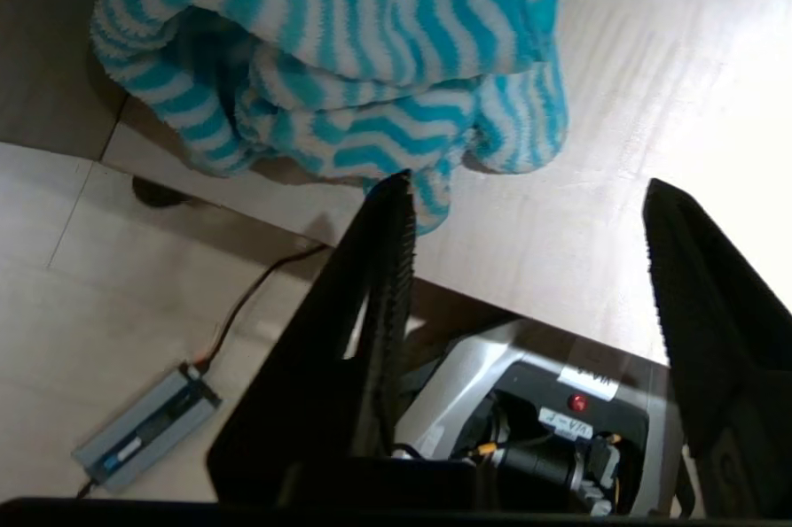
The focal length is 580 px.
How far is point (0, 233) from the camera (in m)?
0.916
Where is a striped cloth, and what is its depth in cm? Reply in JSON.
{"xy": [324, 20], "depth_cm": 18.9}
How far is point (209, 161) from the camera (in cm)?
26.8
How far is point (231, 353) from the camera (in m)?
1.002
